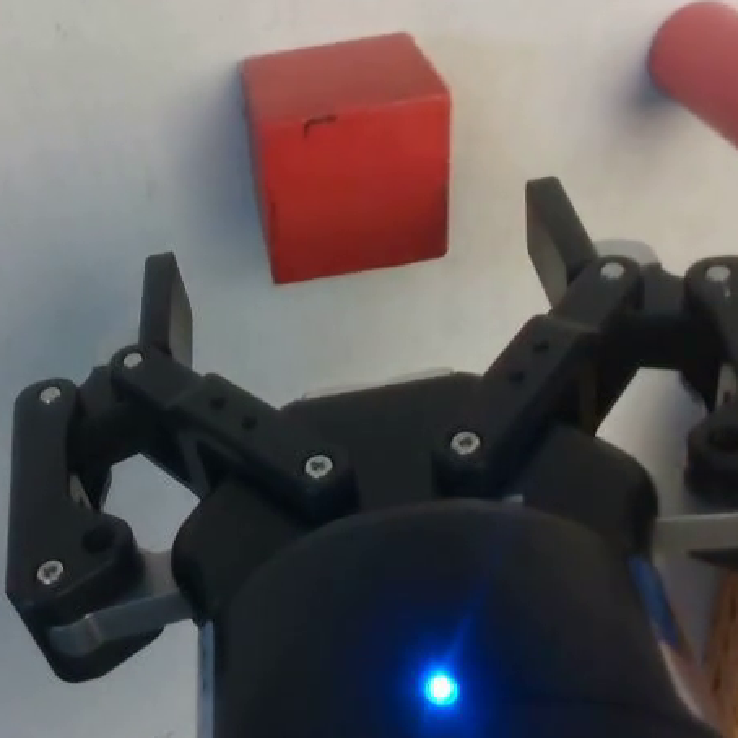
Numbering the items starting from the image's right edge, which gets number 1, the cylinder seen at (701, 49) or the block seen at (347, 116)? the cylinder
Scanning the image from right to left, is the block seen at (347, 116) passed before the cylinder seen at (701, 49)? no
